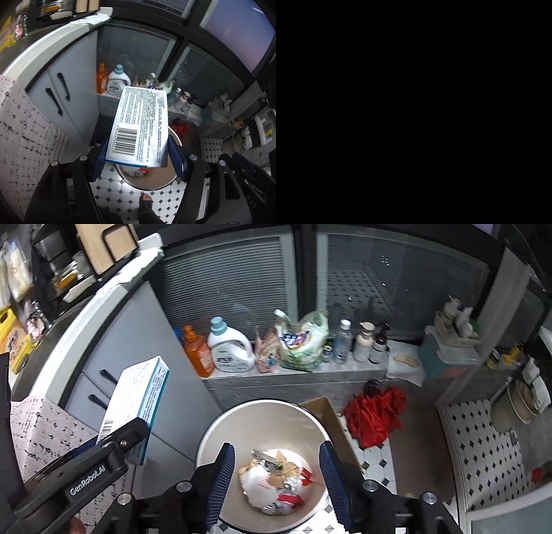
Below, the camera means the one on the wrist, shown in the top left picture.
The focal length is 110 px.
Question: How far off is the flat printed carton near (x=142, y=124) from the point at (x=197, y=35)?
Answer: 626 mm

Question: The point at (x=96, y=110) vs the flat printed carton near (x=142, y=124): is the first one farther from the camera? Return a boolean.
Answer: True

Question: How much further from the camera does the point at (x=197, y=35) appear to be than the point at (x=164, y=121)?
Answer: 289 mm

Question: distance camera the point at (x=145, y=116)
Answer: 125 mm

